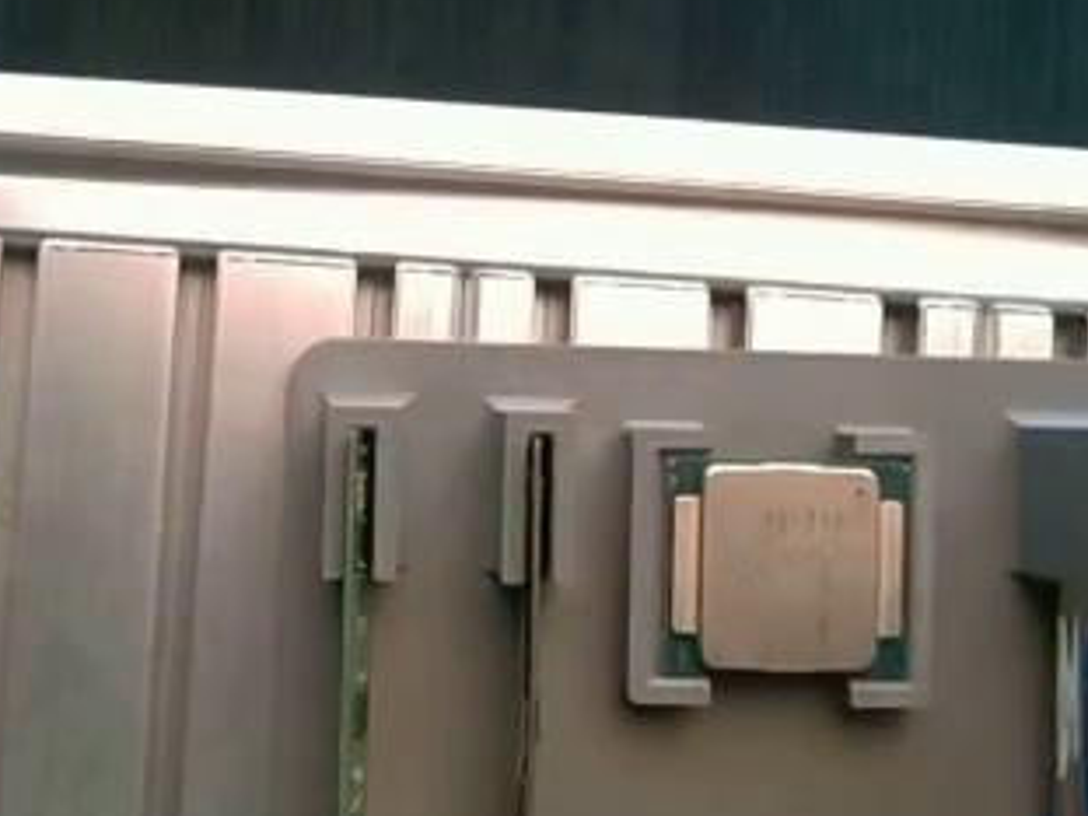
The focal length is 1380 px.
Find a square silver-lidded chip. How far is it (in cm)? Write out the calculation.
Position in the image: (792, 530)
Edges: (788, 464), (788, 670)
Size in pixels = 670 - 464 = 206 px
Physical size ~ 4.3 cm
Depth = focal length * physical size / size in pixels = 1380 * 4.3 / 206 = 28.8 cm
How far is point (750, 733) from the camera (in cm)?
30.0
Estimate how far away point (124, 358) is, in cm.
30.8
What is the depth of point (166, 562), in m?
0.31
